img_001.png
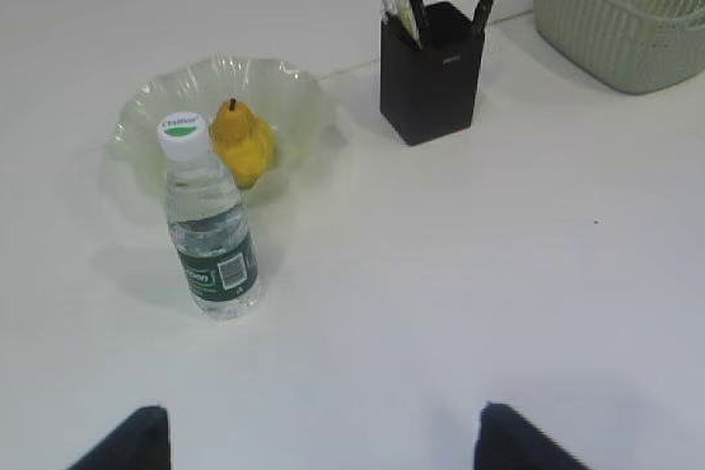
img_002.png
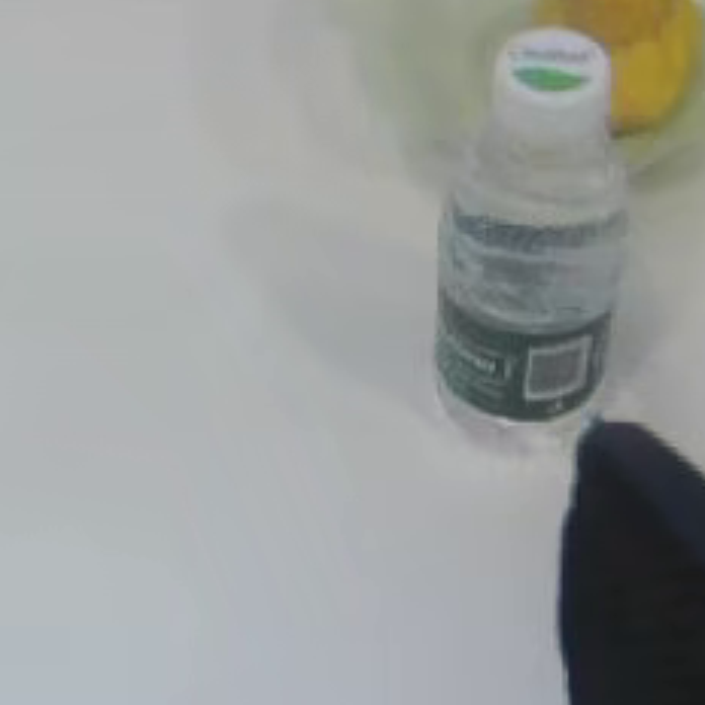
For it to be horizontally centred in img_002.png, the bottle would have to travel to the left.
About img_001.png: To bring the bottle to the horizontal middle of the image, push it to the right.
